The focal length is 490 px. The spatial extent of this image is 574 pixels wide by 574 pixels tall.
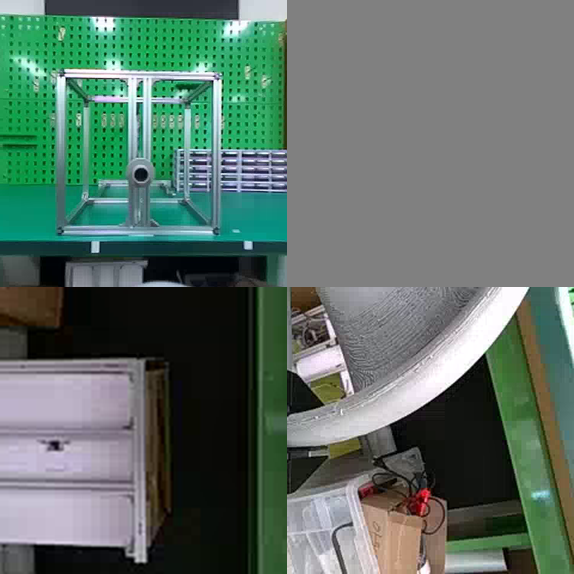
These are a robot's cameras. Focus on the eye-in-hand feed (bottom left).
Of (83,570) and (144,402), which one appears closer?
(144,402)

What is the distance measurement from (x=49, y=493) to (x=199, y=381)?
50.3cm

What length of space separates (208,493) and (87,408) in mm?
496

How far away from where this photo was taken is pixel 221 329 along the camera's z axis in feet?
4.043

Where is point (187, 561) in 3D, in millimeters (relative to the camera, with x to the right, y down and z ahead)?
(119, 334, 1294)

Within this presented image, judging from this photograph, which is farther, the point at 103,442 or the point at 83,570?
the point at 83,570

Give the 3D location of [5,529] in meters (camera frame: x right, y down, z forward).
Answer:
(-0.248, 0.180, 0.966)

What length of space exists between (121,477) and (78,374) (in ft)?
0.656

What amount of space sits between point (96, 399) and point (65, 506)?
0.678 ft

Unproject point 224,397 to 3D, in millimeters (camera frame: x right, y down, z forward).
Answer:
(210, -85, 1243)

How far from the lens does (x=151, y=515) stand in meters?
0.955

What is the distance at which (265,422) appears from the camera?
46.9 cm

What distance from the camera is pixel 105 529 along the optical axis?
3.052ft

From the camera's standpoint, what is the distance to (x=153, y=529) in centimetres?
97.2

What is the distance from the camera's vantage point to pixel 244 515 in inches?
49.46

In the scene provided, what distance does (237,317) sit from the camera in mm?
1221

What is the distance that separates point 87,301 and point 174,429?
406 mm

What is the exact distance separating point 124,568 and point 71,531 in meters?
0.427

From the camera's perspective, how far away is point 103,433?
0.898 m

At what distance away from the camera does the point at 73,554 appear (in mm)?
1349

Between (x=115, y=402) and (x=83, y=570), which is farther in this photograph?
(x=83, y=570)
